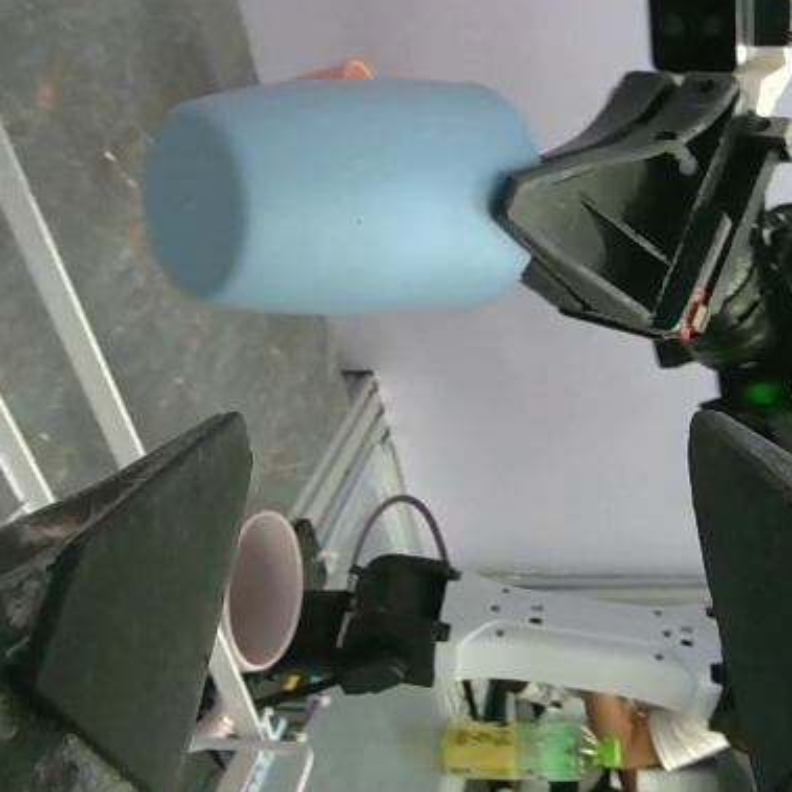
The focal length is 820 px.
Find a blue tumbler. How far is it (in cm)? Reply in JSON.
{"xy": [304, 197], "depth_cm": 20.7}
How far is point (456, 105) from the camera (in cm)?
24.7
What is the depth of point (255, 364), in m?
0.66
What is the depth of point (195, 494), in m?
0.12
